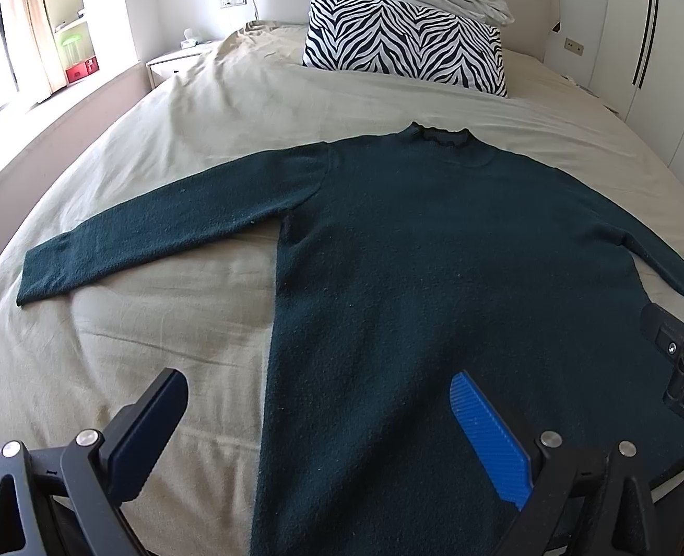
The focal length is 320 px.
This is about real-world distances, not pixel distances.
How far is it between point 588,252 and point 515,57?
1.626 m

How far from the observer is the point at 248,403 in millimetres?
219

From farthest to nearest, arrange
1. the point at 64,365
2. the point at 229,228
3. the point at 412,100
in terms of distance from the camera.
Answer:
the point at 412,100
the point at 229,228
the point at 64,365

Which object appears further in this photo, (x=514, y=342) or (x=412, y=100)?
(x=412, y=100)

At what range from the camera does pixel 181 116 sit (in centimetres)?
52.1

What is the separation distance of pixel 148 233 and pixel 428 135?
438mm

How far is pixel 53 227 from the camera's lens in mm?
316

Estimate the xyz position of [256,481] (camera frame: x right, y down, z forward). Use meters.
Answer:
(-0.057, 0.141, 0.184)

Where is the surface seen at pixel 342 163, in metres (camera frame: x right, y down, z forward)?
(0.003, -0.154, 0.413)

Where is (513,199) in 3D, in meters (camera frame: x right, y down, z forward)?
(0.240, -0.108, 0.391)

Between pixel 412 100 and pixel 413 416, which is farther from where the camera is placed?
pixel 412 100

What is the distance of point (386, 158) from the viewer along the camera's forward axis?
0.427 m

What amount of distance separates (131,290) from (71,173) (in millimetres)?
363

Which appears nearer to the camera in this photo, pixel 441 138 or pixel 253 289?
pixel 253 289

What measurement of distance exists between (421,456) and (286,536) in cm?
10.8

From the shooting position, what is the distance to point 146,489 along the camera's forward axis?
0.163 meters

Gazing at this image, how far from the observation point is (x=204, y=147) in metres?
0.435

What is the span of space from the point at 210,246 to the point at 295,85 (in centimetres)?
52.0

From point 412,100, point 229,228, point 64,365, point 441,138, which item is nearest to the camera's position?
point 64,365

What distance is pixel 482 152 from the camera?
1.545 ft

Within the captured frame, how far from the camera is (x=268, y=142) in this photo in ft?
1.478

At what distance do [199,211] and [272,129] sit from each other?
8.97 inches

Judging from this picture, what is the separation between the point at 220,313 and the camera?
264 millimetres
